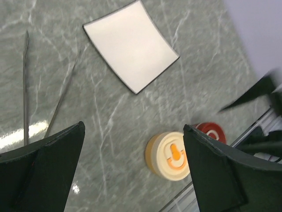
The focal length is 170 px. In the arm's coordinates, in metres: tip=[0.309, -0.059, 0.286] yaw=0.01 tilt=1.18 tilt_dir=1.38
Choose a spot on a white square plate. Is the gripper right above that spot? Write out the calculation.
White square plate: at (131, 50)
Spot straight below the gripper: (83, 141)
Error right in the image: about 0.099 m
Error up in the image: about 0.248 m
Image right, in the arm's axes = (cos(yaw), sin(yaw)) = (cos(0.01), sin(0.01)) = (1.000, 0.010)
Image up, in the arm's axes = (-sin(yaw), cos(yaw)) = (-0.010, 1.000)
Move = error right * image right + error up * image up = 0.099 * (1.000, 0.010) + 0.248 * (-0.010, 1.000) = (0.097, 0.249) m
New position = tip + move = (0.309, -0.059) + (0.097, 0.249) = (0.406, 0.190) m
Length of the move = sqrt(0.097^2 + 0.249^2) = 0.267 m
Lined up (within 0.02 m)? 0.267 >= 0.02, so no
